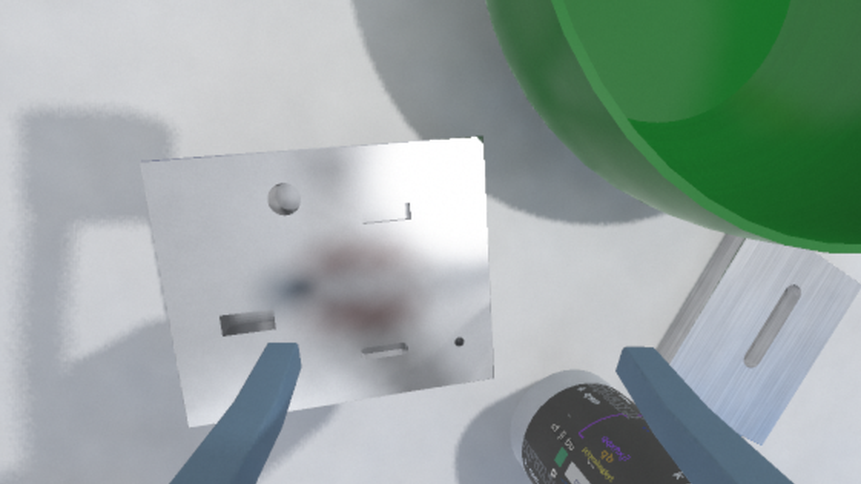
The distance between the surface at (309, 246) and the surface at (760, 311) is 254 mm.
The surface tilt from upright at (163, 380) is 90 deg.
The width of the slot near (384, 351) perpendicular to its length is 5 mm.
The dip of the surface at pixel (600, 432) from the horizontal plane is 90 deg.
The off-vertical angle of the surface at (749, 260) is 90 deg.
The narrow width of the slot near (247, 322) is 9 mm.
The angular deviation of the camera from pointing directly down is 17 deg.
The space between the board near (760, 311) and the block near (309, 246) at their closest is 109 mm.
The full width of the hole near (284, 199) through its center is 12 mm.
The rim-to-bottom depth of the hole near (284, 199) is 21 mm.
